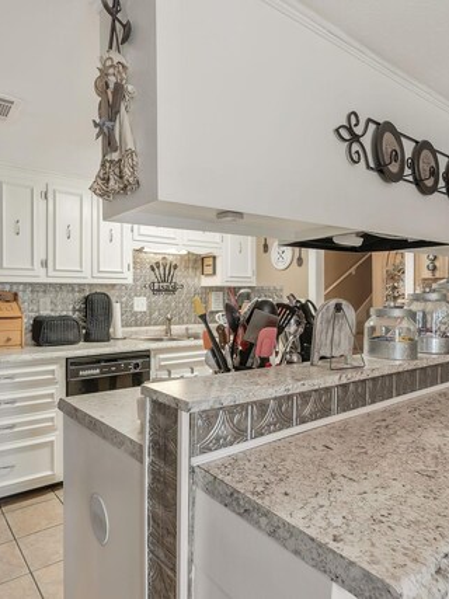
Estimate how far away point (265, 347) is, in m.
1.26
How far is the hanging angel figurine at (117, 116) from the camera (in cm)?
98.4
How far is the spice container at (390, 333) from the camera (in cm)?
142.1
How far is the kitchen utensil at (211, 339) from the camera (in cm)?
136.0
